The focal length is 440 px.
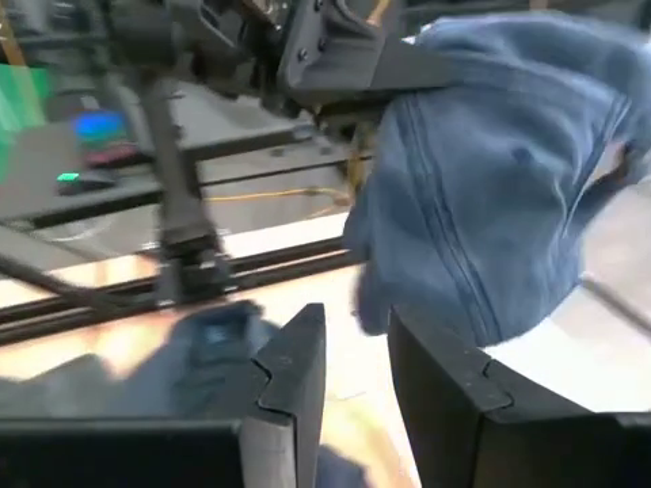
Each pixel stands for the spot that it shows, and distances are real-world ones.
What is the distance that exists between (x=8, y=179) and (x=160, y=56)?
0.985 m

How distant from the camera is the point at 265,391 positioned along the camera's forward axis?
6.3cm

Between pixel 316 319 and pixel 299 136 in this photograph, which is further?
pixel 299 136

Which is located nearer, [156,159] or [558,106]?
[558,106]

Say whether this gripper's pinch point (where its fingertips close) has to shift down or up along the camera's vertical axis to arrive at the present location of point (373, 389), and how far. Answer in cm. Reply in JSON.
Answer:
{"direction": "down", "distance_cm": 17.4}

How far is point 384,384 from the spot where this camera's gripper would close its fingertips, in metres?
0.512

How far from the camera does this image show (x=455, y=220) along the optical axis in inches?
7.90

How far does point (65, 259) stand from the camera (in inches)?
33.37

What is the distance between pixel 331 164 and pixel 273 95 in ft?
10.068

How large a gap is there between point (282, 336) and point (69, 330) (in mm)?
726

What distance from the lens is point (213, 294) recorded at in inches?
28.46

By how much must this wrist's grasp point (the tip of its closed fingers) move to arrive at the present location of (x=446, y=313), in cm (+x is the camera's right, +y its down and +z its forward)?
(4.6, 1.3, 9.1)

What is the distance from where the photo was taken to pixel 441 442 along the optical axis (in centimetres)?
7.1

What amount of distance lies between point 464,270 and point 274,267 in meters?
0.611

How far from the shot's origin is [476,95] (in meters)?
0.203

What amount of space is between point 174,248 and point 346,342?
11.73 inches

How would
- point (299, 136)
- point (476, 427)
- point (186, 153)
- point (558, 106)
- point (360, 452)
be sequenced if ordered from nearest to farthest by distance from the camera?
point (476, 427)
point (558, 106)
point (360, 452)
point (186, 153)
point (299, 136)

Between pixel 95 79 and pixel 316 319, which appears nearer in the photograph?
pixel 316 319

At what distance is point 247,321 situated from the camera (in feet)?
2.089

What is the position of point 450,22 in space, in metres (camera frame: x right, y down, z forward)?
(0.061, -0.108, 0.214)

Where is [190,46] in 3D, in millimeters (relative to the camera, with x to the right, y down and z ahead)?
(-75, -110, 242)

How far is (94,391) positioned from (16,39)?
3.476 metres

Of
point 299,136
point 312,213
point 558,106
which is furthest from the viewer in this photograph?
point 312,213

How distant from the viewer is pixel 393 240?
207 mm

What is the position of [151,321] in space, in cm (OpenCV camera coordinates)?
(-27.9, 12.4, 69.5)

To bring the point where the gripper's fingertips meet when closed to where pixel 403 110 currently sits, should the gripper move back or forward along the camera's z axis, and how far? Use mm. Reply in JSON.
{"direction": "forward", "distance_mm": 102}

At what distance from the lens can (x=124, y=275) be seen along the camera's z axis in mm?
793
